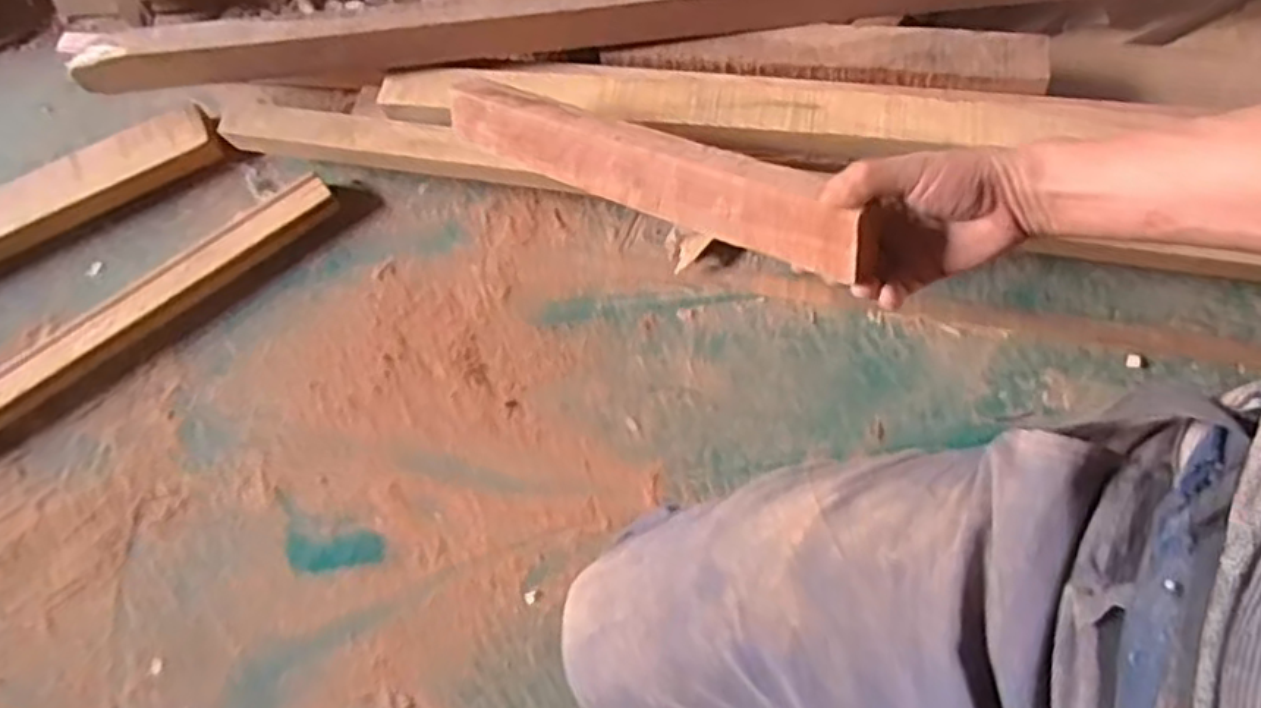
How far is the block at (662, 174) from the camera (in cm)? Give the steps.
Opposite edges: (450, 100), (878, 247)
Actual span ≈ 33.6 cm
Span in pixels = sqrt((878 - 450)^2 + (247 - 100)^2) = 453 px
Focal length ≈ 900 px
Distance = focal length * actual span / span in pixels = 900 * 33.6 / 453 = 66.8 cm
